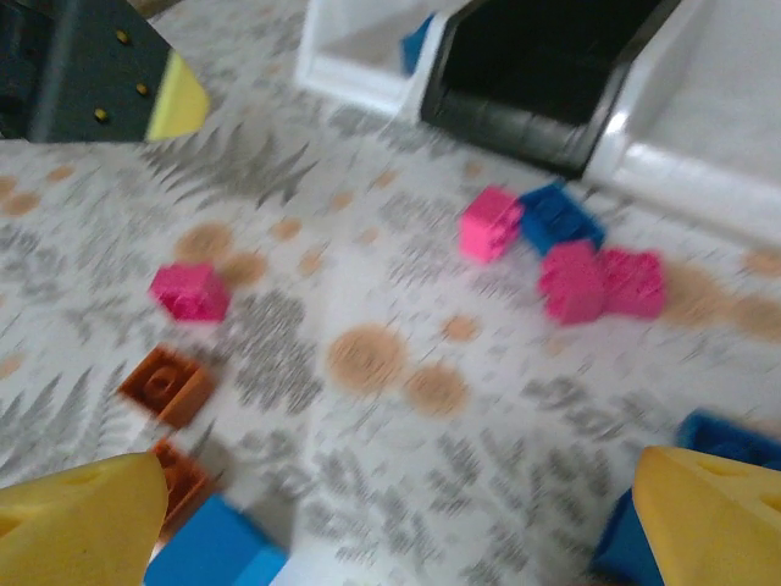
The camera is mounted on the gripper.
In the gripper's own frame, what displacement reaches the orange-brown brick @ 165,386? Left by 4.6 inches, then down by 2.9 inches, then forward by 5.1 inches
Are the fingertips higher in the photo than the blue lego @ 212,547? Yes
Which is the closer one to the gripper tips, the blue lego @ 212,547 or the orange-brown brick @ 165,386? The blue lego
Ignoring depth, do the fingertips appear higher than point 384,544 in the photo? Yes
